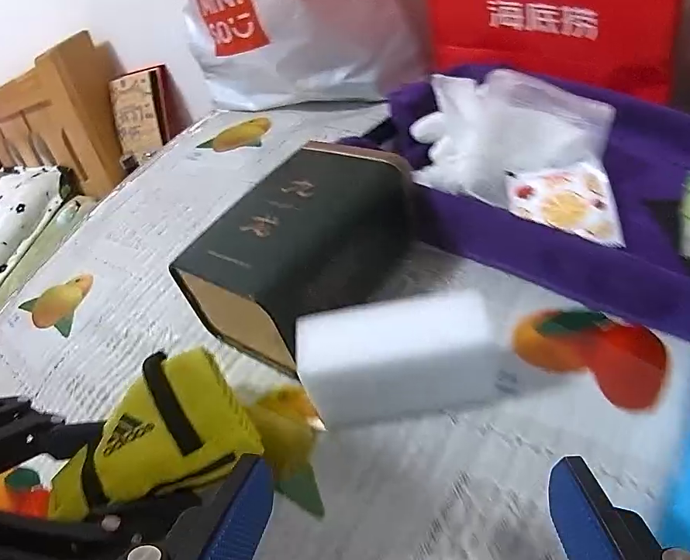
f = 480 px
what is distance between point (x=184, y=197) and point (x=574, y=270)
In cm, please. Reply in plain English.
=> It's about 33 centimeters.
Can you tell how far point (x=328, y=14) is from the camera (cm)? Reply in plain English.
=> Roughly 39 centimeters.
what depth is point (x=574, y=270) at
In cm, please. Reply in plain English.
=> The camera is 23 centimeters from point (x=574, y=270).
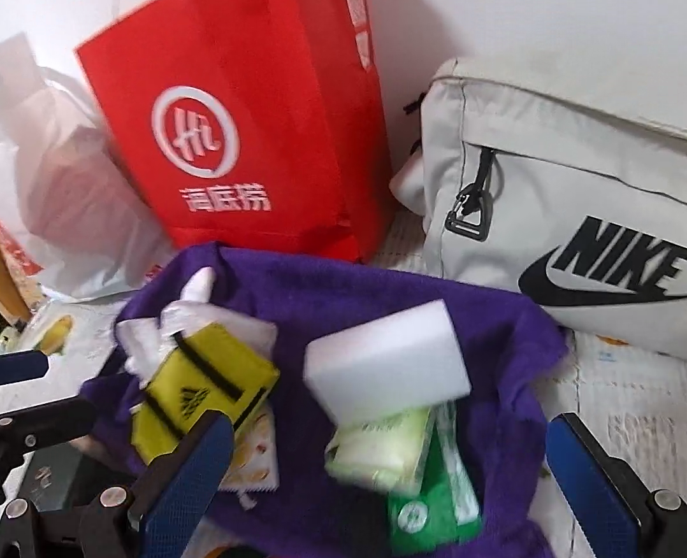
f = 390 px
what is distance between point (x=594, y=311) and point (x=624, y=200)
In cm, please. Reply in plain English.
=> It's about 8 centimeters.
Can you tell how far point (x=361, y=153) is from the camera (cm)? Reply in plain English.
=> Roughly 31 centimeters.
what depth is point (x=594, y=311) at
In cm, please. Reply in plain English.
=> The camera is 23 centimeters from point (x=594, y=311).
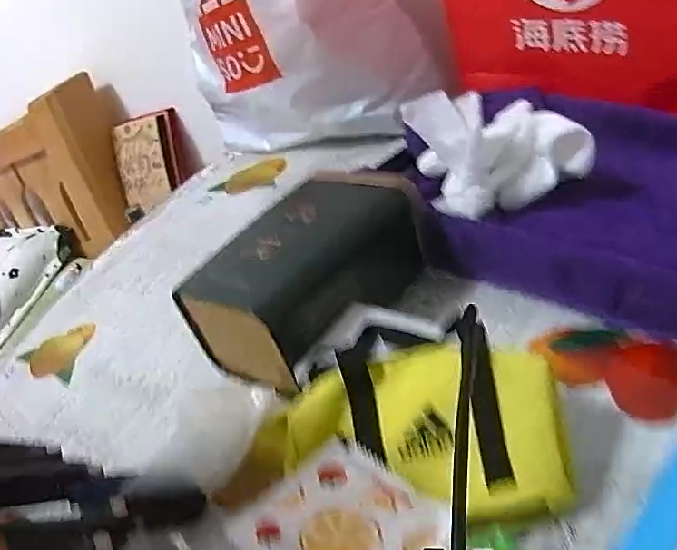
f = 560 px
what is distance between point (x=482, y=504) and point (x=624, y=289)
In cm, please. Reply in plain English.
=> It's about 13 centimeters.
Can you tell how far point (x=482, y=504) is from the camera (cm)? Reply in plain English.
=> Roughly 18 centimeters.
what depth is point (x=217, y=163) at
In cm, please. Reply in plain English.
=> The camera is 62 centimeters from point (x=217, y=163).
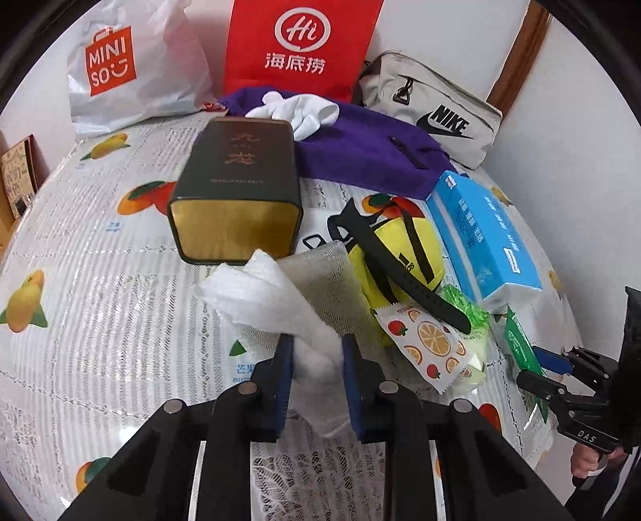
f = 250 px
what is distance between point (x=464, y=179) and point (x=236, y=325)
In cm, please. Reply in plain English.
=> It's about 28 centimeters.
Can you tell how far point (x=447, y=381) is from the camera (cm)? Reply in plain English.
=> Roughly 11 centimeters.
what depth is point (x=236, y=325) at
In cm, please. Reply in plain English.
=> The camera is 13 centimeters from point (x=236, y=325).
